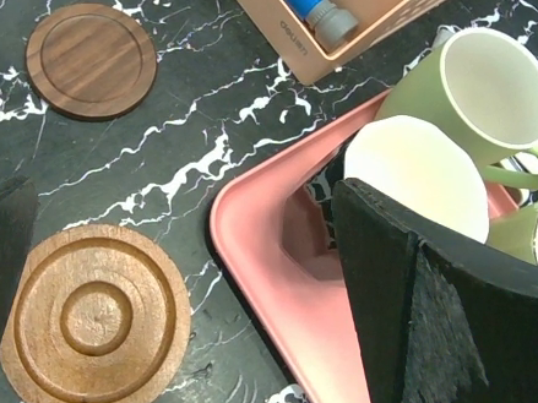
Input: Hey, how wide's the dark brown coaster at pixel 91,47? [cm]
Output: 8.7 centimetres
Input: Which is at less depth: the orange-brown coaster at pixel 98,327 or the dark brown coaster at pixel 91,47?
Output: the orange-brown coaster
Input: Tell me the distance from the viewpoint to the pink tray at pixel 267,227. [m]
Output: 0.355 metres
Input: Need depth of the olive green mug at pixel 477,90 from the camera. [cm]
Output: 34.6 centimetres
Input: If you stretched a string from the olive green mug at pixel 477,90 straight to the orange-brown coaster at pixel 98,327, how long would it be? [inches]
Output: 11.0 inches
